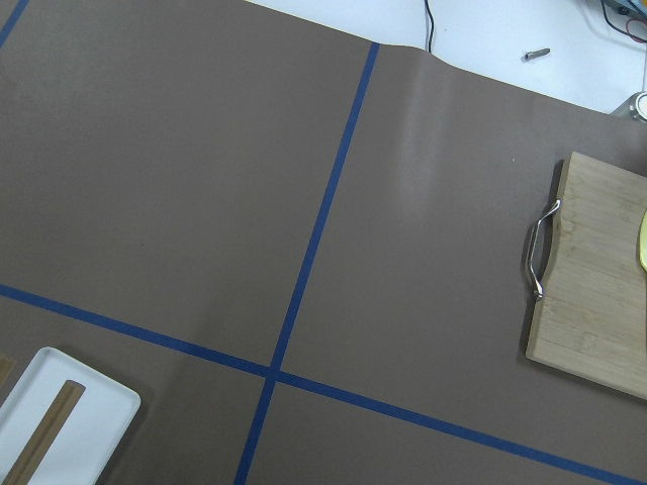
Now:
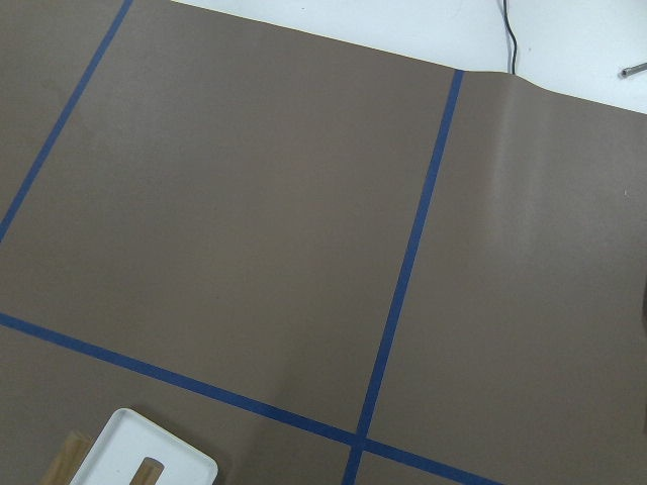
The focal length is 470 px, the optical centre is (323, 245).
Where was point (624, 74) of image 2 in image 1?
[526, 57]
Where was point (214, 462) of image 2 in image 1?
[137, 394]
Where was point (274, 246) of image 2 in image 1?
[198, 198]
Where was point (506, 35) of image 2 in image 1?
[426, 16]
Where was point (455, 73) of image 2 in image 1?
[371, 45]
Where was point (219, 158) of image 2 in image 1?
[146, 113]
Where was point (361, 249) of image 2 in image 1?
[280, 202]
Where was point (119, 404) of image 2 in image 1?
[44, 343]
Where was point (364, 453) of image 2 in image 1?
[277, 383]
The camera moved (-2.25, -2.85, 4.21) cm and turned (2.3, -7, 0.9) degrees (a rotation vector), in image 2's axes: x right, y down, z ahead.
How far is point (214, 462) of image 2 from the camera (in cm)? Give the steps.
Same point in image 1: (137, 394)
Lens distortion: small
Corrected for the turn = (137, 394) rotated by (-2.3, 7, -0.9) degrees = (201, 411)
Shift in y = 411 - 462 = -51 px
Pixels from centre = 411 - 245 = 166 px
Depth = (focal length * move down - pixels from centre * move ahead) / shift = (470 * (-2.85) - 166 * 4.21) / (-51) = (-1339.5 - 698.86) / (-51) = -2038.36 / (-51) = 40.0 cm
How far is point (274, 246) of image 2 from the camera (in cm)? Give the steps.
Same point in image 1: (198, 198)
Lens distortion: small
Corrected for the turn = (198, 198) rotated by (-2.3, 7, -0.9) degrees = (258, 219)
Shift in y = 219 - 246 = -27 px
Pixels from centre = 219 - 245 = -26 px
Depth = (focal length * move down - pixels from centre * move ahead) / shift = (470 * (-2.85) - (-26) * 4.21) / (-27) = (-1339.5 - (-109.46)) / (-27) = -1230.04 / (-27) = 45.6 cm
